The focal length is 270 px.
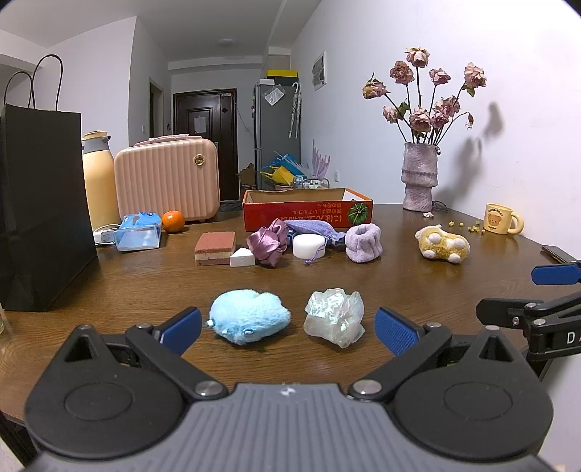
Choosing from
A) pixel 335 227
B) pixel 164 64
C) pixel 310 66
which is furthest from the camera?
pixel 164 64

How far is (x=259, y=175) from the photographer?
10.445ft

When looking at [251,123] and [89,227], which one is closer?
[89,227]

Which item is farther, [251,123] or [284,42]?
[251,123]

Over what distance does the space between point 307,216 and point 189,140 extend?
0.389 metres

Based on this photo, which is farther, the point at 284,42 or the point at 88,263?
the point at 284,42

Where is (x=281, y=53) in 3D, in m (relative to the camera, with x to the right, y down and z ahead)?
(-0.102, -2.800, 3.319)

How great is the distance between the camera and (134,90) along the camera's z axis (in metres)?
2.348

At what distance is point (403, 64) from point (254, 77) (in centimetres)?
458.0

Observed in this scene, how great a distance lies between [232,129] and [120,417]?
513.6cm

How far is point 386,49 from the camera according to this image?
1191 mm

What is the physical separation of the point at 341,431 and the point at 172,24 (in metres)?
3.884

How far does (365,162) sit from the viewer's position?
5.617 ft

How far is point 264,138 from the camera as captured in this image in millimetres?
3146

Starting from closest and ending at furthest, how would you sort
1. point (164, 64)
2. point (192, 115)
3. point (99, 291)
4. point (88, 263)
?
point (99, 291), point (88, 263), point (164, 64), point (192, 115)

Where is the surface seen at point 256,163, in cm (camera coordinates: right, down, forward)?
(-40.3, -98.8, 328.8)

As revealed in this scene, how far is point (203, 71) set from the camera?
4.064 meters

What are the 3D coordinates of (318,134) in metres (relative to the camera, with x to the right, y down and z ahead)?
(0.299, -1.090, 2.603)

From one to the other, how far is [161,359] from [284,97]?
346.7 cm

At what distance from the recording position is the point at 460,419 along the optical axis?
41mm

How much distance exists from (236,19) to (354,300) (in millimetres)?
3701

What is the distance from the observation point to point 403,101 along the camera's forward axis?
1169mm

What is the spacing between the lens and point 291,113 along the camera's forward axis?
3.106m
